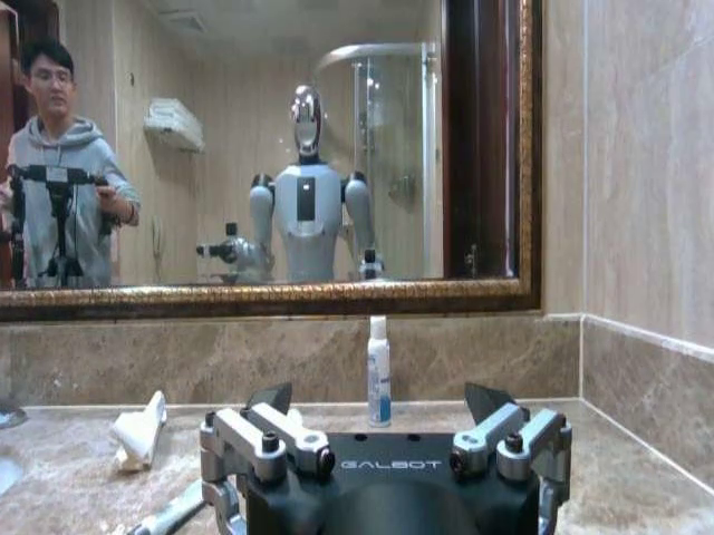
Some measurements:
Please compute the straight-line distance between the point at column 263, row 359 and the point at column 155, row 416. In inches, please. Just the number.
7.9

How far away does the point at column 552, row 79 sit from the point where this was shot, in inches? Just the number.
27.7

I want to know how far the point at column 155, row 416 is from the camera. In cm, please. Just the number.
55.6

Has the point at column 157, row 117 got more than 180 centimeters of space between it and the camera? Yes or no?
yes

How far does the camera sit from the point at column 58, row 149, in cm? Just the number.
156.3

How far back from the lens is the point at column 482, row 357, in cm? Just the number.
68.7

